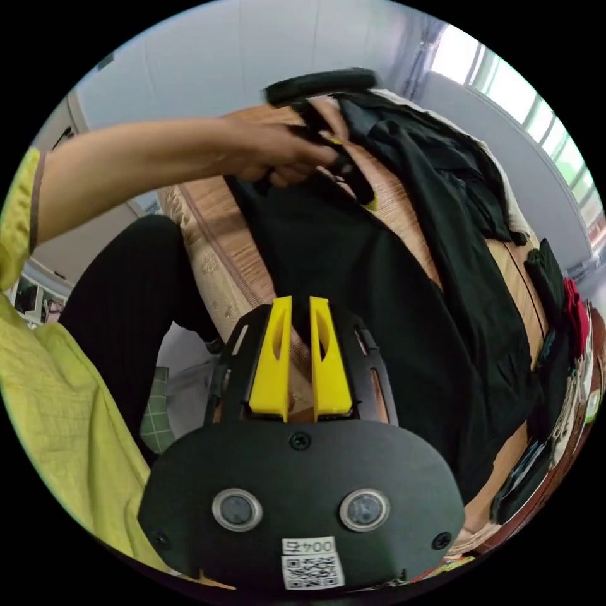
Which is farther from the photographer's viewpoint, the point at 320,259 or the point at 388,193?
the point at 388,193

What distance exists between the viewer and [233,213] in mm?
276

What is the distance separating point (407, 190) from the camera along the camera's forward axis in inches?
13.23

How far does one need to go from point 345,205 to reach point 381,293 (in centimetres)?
17.4

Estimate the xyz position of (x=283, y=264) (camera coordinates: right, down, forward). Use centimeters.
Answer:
(-3.2, -6.1, 24.6)

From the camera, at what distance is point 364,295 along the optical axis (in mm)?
238

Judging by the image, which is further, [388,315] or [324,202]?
[324,202]

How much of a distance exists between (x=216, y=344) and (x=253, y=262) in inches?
22.36

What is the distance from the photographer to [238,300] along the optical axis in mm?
238

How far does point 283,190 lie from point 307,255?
0.15 m

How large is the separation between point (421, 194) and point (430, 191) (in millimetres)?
35

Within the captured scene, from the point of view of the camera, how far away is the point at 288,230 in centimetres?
26.1

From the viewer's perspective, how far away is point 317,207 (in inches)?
10.96

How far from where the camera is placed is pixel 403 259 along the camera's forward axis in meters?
0.25

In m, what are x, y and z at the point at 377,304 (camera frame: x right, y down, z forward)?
(0.102, -0.004, 0.236)

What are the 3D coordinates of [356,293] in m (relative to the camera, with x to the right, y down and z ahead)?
(0.072, -0.019, 0.239)

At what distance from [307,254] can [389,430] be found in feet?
0.79

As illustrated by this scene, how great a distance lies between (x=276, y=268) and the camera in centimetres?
24.6

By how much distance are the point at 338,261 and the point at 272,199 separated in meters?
0.17

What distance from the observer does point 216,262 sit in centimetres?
25.3

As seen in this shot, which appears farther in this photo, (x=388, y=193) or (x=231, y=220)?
(x=388, y=193)
